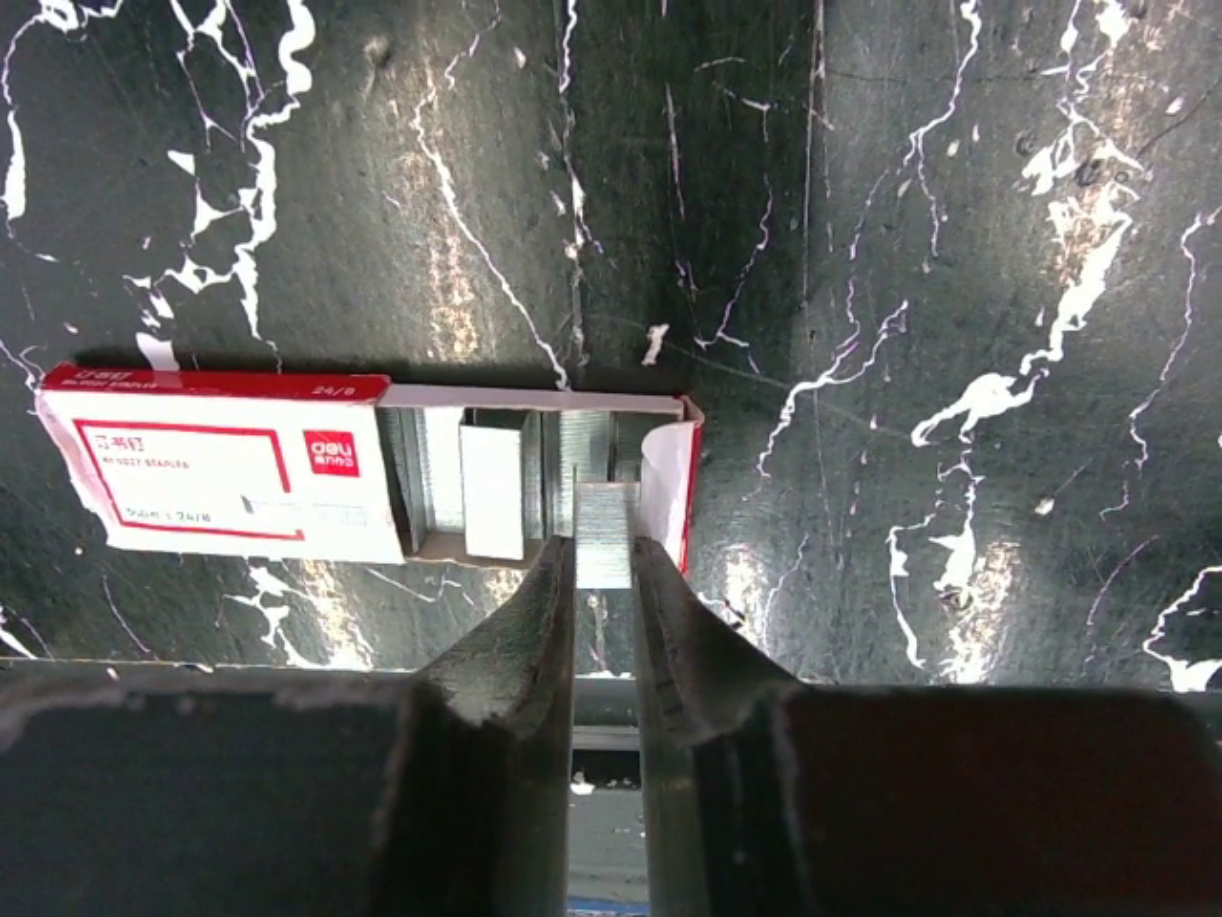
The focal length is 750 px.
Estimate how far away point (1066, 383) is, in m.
0.137
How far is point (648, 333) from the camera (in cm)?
13.8
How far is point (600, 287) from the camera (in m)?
0.134
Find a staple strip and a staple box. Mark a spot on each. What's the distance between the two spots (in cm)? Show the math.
Staple strip: pixel (608, 509), depth ~ 14.4 cm
Staple box: pixel (230, 488), depth ~ 15.1 cm
Gap in the image plane ~ 7.7 cm
Depth gap = 15.1 - 14.4 = 0.7 cm
Total distance = sqrt(gap in the image plane**2 + depth gap**2) = sqrt(7.7**2 + 0.7**2) = 7.7 cm
